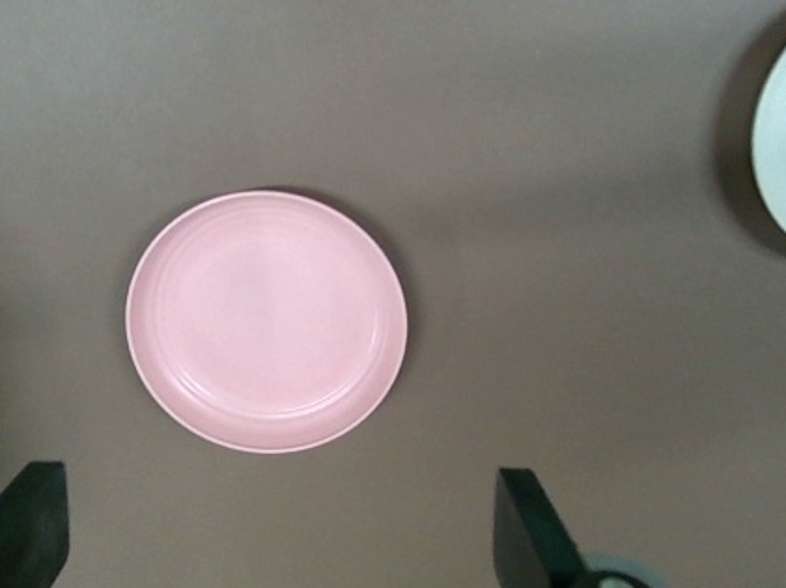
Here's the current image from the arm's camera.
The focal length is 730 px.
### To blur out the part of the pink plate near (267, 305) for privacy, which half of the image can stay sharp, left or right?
Right

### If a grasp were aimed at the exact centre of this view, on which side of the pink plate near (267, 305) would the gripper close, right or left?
Right

